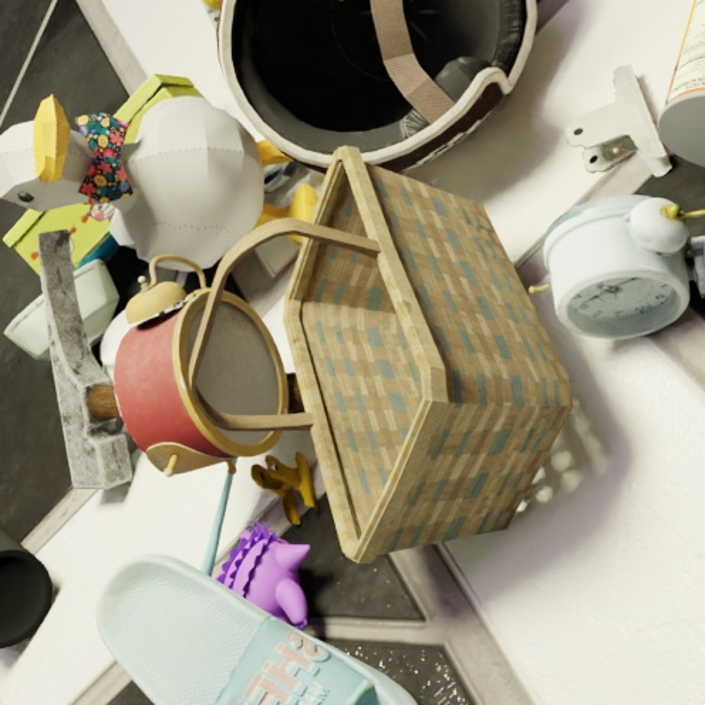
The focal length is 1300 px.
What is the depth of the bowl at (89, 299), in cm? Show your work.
Edge pixels: (6, 338), (106, 265)
Actual size ≈ 11.7 cm
Apparent size = √((106 - 6)² + (338 - 265)²) = 124 px
Distance from the camera = focal length × actual size / apparent size = 1300 × 11.7 / 124 = 122.7 cm
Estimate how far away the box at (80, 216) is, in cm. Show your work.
Edge pixels: (197, 90), (34, 270)
Actual size ≈ 23.4 cm
Apparent size = √((197 - 34)² + (270 - 90)²) = 243 px
Distance from the camera = focal length × actual size / apparent size = 1300 × 23.4 / 243 = 125.2 cm
